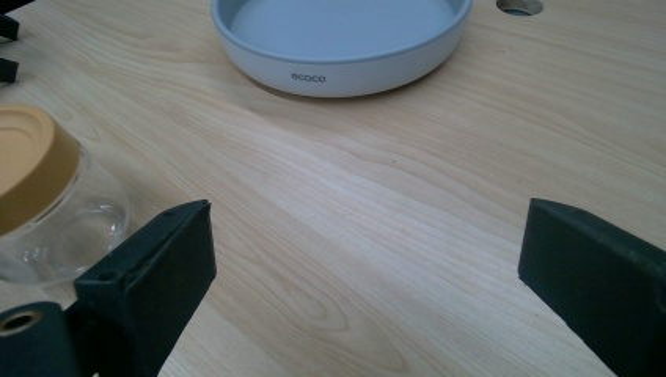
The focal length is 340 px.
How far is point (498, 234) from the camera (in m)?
0.218
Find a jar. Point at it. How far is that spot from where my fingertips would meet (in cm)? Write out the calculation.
Where the fingertips would meet: at (359, 208), depth ≈ 11.2 cm
Jar: at (63, 197), depth ≈ 17.2 cm
Forward = object depth - fingertip depth = 17.2 - 11.2 = 6.0 cm
Right of the fingertips ≈ -14.5 cm
Down from the fingertips ≈ -0.2 cm
Total distance = √(forward² + right² + down²) = √(6.0² + (-14.5)² + (-0.2)²) = 15.7 cm
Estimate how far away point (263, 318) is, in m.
0.197
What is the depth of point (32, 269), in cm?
17.8
